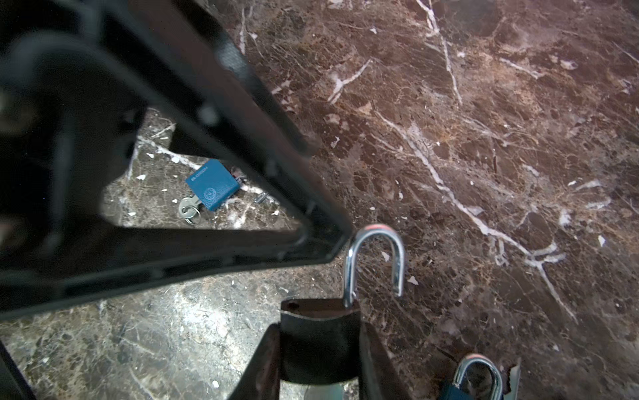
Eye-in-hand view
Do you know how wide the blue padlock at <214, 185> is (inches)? About 1.3 inches
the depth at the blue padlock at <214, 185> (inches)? About 8.0 inches
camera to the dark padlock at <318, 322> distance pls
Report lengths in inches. About 3.2 inches
